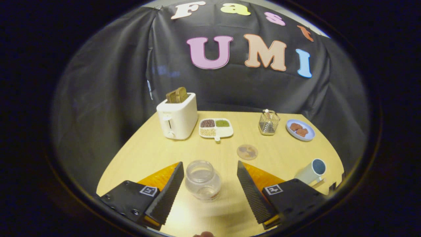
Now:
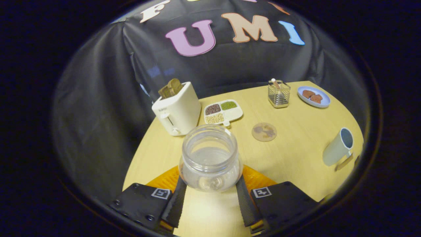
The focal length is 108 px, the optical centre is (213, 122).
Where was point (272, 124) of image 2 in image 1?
[255, 147]
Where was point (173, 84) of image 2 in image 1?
[181, 92]
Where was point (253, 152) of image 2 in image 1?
[234, 167]
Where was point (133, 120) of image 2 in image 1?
[131, 112]
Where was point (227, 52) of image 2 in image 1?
[235, 73]
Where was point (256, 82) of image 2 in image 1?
[252, 107]
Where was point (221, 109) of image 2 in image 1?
[215, 125]
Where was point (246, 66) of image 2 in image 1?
[248, 91]
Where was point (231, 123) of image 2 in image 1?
[220, 139]
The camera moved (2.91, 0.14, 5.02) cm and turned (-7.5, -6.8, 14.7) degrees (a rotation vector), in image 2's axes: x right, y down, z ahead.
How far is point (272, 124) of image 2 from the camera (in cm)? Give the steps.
Match in image 1: (255, 147)
Lens distortion: too large to triangulate
Depth by eye ≈ 32.3 cm
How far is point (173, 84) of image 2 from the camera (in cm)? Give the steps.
Match in image 1: (181, 92)
Lens distortion: too large to triangulate
Depth by eye ≈ 37.0 cm
